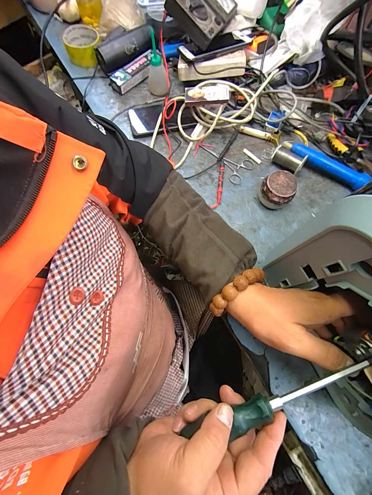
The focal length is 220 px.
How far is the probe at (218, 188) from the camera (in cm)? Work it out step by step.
Edges: (223, 161), (213, 209)
True size ≈ 10.1 cm
Size in pixels = √((223 − 213)² + (209 − 161)²) = 49 px
Depth = focal length × true size / size in pixels = 220 × 10.1 / 49 = 45.3 cm
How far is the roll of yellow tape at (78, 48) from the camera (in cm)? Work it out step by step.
Edges: (81, 23), (81, 67)
True size ≈ 10.8 cm
Size in pixels = 67 − 23 = 44 px
Depth = focal length × true size / size in pixels = 220 × 10.8 / 44 = 54.0 cm
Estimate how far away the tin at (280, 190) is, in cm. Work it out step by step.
Edges: (277, 170), (277, 209)
True size ≈ 7.5 cm
Size in pixels = 209 − 170 = 39 px
Depth = focal length × true size / size in pixels = 220 × 7.5 / 39 = 42.3 cm
